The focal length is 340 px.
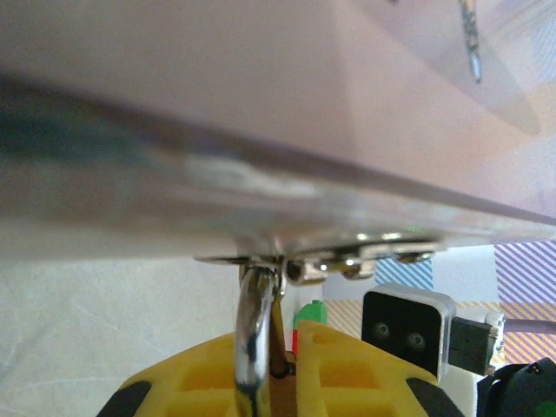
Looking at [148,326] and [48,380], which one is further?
[148,326]

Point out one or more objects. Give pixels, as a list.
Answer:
- clasp (261, 259)

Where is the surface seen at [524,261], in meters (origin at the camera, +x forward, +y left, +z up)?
(0.493, -0.368, -0.075)

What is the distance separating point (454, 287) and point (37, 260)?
0.554 meters

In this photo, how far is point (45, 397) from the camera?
0.121 metres

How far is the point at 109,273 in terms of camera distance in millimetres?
151

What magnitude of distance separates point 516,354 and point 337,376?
0.564 meters

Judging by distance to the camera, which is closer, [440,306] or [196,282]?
[440,306]

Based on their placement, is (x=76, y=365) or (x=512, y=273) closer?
(x=76, y=365)

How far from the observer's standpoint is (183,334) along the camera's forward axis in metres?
0.198

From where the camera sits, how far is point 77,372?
133mm

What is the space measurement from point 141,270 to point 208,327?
0.076 metres

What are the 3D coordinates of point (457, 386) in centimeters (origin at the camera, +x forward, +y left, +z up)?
(16.4, -9.0, -8.6)

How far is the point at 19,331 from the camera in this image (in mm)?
114

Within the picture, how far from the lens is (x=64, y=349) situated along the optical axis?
0.129 metres

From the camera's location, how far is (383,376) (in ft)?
0.203

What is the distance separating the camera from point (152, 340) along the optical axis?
6.84 inches
